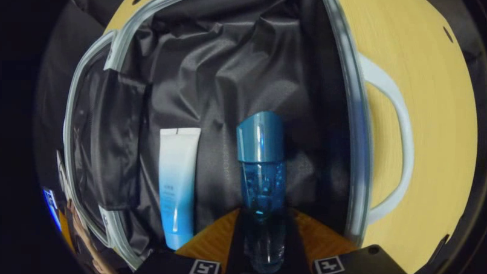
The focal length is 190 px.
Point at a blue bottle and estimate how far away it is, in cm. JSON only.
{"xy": [261, 130], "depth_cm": 12.3}
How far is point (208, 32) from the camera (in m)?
0.18
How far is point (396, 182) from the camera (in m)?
0.18
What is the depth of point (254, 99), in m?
0.17
